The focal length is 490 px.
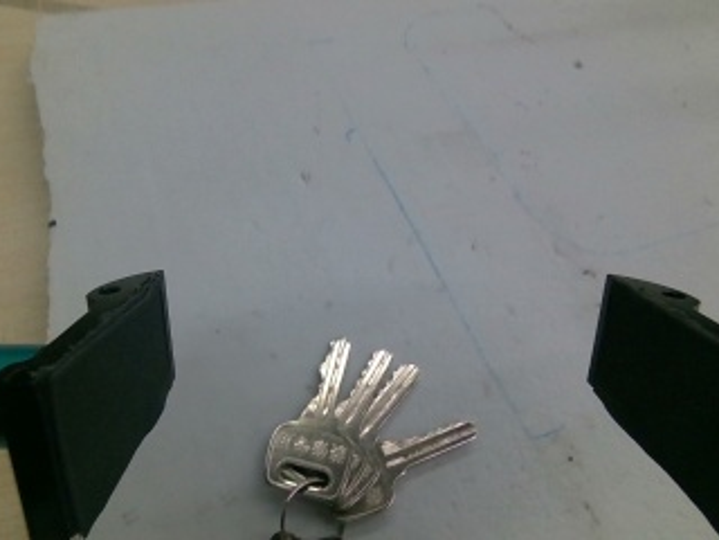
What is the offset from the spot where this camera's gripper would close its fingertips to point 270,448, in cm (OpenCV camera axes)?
(-2.9, 4.5, 2.7)

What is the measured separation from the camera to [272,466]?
0.137 m

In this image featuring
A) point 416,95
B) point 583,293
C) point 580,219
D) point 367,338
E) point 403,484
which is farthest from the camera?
point 416,95

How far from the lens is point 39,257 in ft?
0.608

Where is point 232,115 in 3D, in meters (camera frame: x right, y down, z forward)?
(-0.058, -0.070, 0.217)

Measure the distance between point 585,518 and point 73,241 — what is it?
193 millimetres

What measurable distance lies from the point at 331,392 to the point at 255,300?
4.2 cm

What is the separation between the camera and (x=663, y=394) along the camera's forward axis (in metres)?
0.082

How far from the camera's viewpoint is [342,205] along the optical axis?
0.200 metres

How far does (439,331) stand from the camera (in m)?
0.176

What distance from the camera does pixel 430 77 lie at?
0.254 m

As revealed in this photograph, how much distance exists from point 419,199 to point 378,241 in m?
0.030

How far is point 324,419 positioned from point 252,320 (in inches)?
1.65

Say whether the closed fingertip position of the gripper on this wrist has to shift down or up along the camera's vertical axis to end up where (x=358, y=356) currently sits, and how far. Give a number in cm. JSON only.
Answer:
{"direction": "down", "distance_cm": 2.2}

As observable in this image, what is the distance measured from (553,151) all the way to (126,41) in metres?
0.215

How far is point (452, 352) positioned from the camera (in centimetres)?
17.3

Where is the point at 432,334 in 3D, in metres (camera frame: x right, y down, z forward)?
(0.026, 0.023, 0.175)

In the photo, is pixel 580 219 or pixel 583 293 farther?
pixel 580 219

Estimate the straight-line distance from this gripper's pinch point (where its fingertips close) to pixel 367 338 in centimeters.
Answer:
5.8

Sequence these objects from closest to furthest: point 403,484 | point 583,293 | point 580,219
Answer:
point 403,484 → point 583,293 → point 580,219

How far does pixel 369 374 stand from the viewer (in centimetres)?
16.3

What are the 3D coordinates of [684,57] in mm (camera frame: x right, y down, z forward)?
(194, -127, 301)

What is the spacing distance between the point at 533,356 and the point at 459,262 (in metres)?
0.044

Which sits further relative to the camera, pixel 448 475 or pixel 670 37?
pixel 670 37

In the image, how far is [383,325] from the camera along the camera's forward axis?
174 mm

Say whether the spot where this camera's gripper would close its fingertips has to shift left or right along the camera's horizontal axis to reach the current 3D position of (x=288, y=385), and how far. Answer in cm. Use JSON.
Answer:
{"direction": "left", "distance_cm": 2.6}
